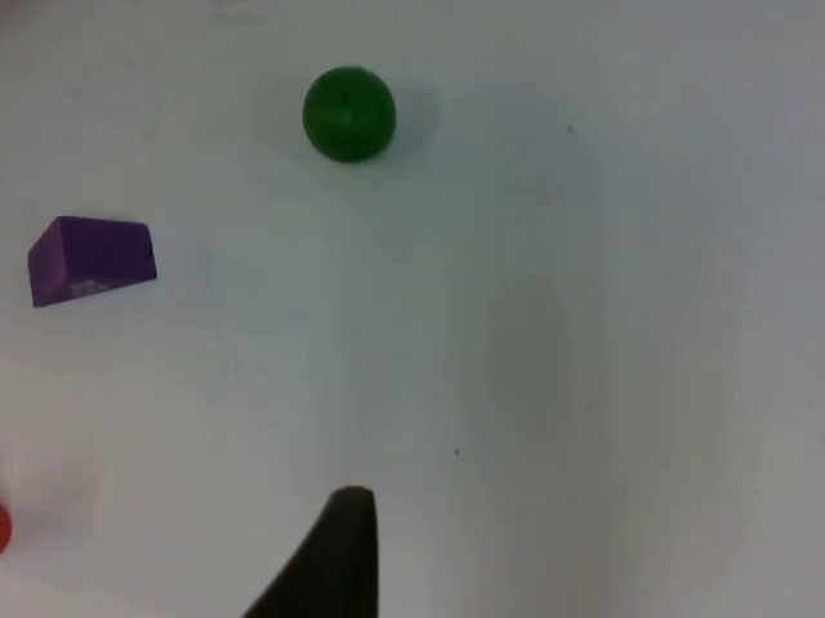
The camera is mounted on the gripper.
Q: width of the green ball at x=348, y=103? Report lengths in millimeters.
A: 42 mm
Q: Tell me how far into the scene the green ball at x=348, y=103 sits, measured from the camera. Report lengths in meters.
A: 0.36 m
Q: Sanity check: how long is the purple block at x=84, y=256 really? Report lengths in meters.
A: 0.06 m
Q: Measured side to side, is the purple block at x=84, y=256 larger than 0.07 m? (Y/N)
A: N
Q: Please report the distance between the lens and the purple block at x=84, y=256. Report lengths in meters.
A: 0.35 m
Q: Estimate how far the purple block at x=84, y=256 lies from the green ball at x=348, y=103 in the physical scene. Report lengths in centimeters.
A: 14 cm
